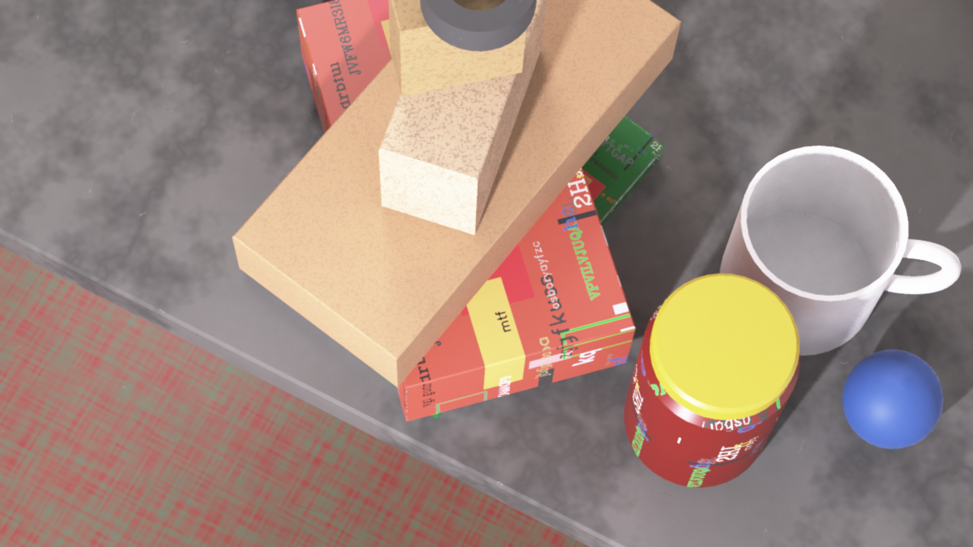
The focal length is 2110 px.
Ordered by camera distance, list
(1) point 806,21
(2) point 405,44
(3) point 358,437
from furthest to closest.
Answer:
(3) point 358,437 > (1) point 806,21 > (2) point 405,44

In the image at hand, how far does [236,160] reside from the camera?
121.7 centimetres

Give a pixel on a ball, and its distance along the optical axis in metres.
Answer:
(892,399), 1.120 metres

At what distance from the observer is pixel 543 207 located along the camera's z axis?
3.679 ft

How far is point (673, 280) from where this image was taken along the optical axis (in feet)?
3.927

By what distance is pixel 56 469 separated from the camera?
2.046 m

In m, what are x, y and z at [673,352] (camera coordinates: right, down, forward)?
(0.092, 0.039, 1.040)

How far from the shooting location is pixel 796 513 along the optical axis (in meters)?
1.150

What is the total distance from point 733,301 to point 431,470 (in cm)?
103.6

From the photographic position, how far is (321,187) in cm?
108.2

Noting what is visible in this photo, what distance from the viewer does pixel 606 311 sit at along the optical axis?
1.110m

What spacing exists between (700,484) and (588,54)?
0.786 feet

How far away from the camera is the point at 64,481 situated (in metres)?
2.042

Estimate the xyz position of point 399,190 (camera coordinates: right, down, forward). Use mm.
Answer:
(-43, -42, 1052)

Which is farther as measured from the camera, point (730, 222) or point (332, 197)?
point (730, 222)

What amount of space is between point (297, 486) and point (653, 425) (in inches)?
39.43

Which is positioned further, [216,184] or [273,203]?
[216,184]

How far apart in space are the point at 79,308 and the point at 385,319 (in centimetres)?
110.8

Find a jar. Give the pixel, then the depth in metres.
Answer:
[711, 380], 1.035 metres
